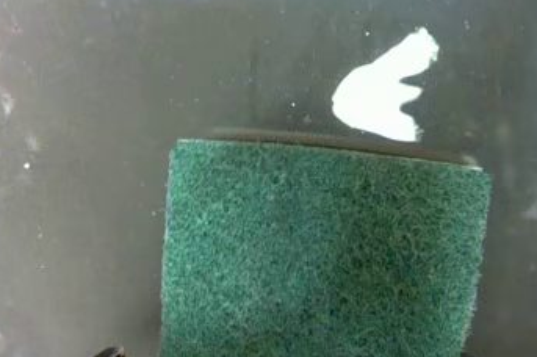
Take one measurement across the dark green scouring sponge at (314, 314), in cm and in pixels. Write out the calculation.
Physical size ≈ 5.3 cm
Endpoints: (164, 305), (467, 324)
Apparent size = √((467 - 164)² + (324 - 305)²) = 304 px
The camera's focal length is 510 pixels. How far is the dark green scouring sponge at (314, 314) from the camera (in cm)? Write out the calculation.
Distance from the camera = focal length · physical size / apparent size = 510 · 5.3 / 304 = 8.9 cm
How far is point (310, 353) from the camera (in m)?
0.087
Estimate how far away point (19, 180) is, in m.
0.122
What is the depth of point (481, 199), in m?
0.087
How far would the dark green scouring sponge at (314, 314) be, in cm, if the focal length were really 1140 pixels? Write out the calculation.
Distance from the camera = focal length · physical size / apparent size = 1140 · 5.3 / 304 = 19.9 cm
